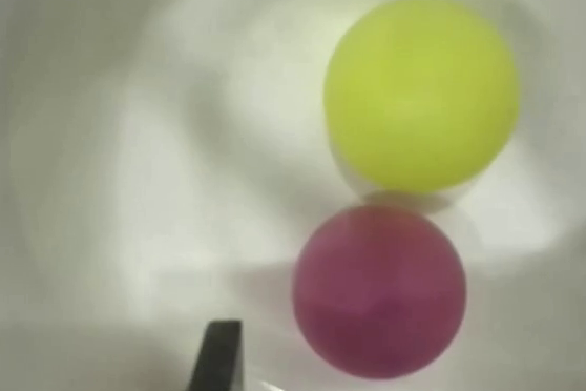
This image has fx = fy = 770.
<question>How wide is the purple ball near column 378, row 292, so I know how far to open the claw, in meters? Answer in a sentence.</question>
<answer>The purple ball near column 378, row 292 measures 0.040 meters across.</answer>
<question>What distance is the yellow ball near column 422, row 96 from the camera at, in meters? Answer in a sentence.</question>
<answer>The z-distance from the camera to the yellow ball near column 422, row 96 is 0.143 meters.</answer>
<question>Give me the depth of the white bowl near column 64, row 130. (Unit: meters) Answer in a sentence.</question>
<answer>The white bowl near column 64, row 130 sits 0.148 meters from the camera.</answer>
